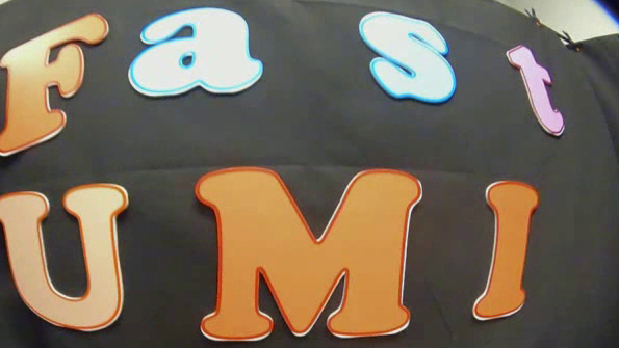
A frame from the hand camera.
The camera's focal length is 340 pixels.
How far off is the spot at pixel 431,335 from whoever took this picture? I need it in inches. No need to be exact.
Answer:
21 in
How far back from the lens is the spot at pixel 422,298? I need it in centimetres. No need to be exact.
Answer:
53 cm
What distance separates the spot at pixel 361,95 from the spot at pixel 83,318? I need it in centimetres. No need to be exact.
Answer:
69 cm
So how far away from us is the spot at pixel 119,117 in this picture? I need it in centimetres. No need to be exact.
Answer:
51 cm
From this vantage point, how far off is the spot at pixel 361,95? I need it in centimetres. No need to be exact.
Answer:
58 cm
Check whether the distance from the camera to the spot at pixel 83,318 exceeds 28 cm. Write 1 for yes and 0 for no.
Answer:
1
